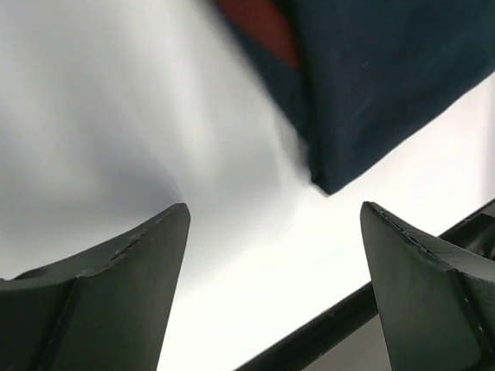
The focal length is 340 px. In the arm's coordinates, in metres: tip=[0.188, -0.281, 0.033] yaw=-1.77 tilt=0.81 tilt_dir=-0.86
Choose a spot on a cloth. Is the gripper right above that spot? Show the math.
Cloth: at (363, 47)
Spot straight below the gripper: (246, 195)
Gap right in the image ≈ 0.061 m
Gap up in the image ≈ 0.071 m
Image right, in the arm's axes = (cos(yaw), sin(yaw)) = (cos(-1.77), sin(-1.77)) = (-0.198, -0.980)
Image up, in the arm's axes = (-sin(yaw), cos(yaw)) = (0.980, -0.198)
Move = gap right * image right + gap up * image up = 0.061 * (-0.198, -0.980) + 0.071 * (0.980, -0.198) = (0.058, -0.074) m
New position = tip + move = (0.188, -0.281) + (0.058, -0.074) = (0.246, -0.355) m
Distance to move = sqrt(0.058^2 + (-0.074)^2) = 0.094 m
Lined up (within 0.02 m)? 0.094 >= 0.02, so no
